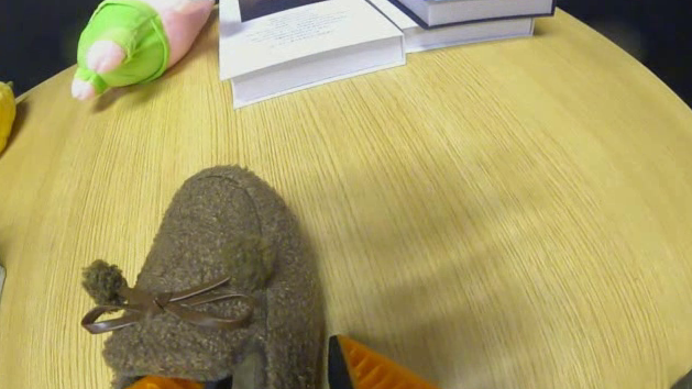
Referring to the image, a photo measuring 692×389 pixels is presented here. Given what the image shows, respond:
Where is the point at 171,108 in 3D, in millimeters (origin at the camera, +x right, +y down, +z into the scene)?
(-168, -99, 314)

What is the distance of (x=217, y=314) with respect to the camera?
0.124 meters

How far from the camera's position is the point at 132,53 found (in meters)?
0.284

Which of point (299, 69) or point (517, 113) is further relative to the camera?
point (299, 69)

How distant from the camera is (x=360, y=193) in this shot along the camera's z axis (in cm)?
22.9

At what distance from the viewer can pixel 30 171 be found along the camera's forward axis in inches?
12.08

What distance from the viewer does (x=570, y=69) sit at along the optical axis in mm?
271

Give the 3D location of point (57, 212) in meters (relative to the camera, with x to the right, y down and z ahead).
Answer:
(-0.270, 0.020, 0.262)

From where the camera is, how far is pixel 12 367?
6.56 inches

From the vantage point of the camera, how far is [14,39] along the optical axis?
41.8cm

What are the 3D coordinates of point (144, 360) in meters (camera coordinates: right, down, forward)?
(-0.070, 0.070, 0.102)

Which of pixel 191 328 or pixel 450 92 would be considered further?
pixel 450 92

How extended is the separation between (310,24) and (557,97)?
0.234 m

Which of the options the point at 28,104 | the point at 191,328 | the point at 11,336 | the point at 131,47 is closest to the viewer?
the point at 191,328

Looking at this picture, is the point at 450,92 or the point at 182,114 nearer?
the point at 450,92

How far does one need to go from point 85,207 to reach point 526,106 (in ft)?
1.265

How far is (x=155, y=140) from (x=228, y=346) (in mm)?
250

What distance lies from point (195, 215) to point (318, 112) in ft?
0.498

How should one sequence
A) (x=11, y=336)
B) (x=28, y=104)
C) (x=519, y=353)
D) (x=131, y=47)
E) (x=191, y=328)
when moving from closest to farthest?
1. (x=191, y=328)
2. (x=519, y=353)
3. (x=11, y=336)
4. (x=131, y=47)
5. (x=28, y=104)

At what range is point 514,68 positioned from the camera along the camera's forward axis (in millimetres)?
279

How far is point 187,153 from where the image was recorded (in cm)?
27.4

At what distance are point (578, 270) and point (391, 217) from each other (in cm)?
12.4

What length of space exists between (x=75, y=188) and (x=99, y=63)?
0.470ft
